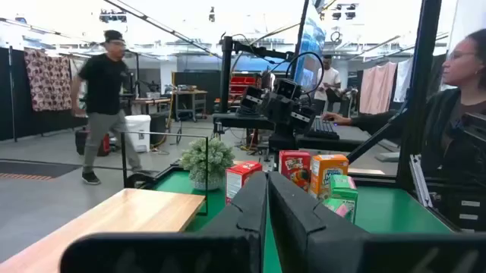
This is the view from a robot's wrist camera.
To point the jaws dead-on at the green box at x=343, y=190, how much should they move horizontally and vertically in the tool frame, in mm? You'd move 148 mm right and 159 mm down.
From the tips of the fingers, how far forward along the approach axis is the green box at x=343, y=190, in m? Around 0.248 m to go.
